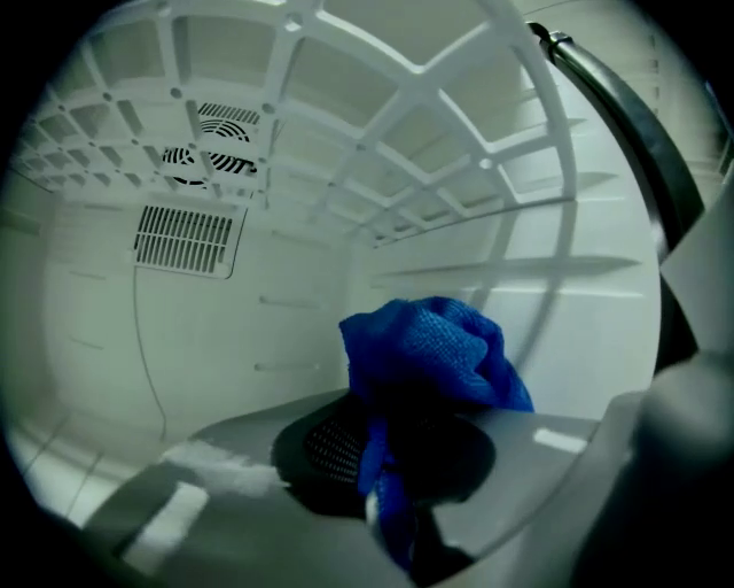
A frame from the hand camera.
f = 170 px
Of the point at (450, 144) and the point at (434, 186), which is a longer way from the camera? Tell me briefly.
The point at (450, 144) sits farther back.
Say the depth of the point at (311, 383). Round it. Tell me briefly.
16 cm or so.
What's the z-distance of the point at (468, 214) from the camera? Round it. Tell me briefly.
Estimated at 9 cm.
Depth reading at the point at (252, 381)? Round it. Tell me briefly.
Roughly 13 cm.
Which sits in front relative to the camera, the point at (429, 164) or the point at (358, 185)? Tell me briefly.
The point at (358, 185) sits closer.
